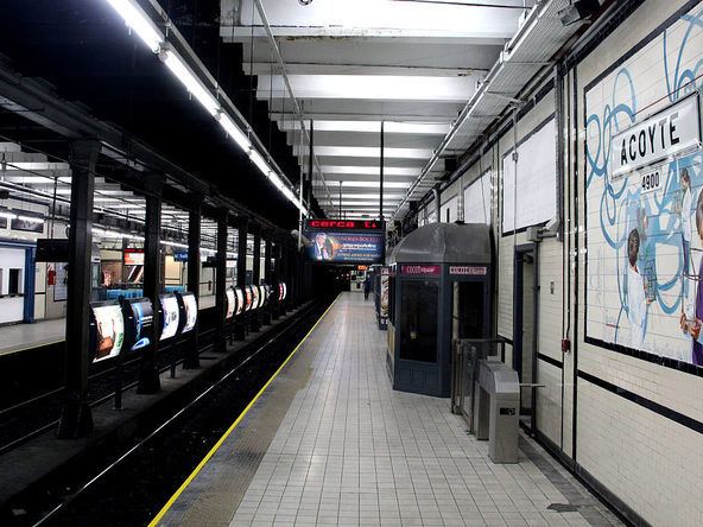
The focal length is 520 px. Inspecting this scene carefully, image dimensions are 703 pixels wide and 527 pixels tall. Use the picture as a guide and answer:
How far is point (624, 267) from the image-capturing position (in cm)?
414

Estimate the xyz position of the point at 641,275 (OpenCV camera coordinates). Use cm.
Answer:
(219, 9, 387)

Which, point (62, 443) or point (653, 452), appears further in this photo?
point (62, 443)

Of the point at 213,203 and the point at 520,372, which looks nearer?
the point at 520,372

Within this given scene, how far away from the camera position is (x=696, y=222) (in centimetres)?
323

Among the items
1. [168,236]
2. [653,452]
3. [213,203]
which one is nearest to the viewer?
[653,452]

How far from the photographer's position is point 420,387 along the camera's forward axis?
28.2 ft

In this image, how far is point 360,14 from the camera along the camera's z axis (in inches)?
228

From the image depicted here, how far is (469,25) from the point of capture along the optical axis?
18.6 ft

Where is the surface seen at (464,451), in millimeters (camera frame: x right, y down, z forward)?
(1267, 2099, 5755)

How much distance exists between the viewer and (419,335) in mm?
8769

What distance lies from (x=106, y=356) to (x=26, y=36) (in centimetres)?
372

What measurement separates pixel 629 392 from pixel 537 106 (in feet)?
12.5

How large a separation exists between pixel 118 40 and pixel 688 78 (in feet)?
14.8

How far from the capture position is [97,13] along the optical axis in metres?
4.17

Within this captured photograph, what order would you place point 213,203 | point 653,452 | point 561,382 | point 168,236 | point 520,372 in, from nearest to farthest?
point 653,452
point 561,382
point 520,372
point 213,203
point 168,236

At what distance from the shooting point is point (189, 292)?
9604 millimetres

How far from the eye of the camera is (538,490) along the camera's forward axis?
466 centimetres

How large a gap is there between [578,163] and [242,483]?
4.40 metres

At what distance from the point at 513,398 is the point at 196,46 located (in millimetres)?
5288

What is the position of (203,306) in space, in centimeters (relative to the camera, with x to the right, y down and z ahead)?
(-770, 226, 2718)

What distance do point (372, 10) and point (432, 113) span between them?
3569mm
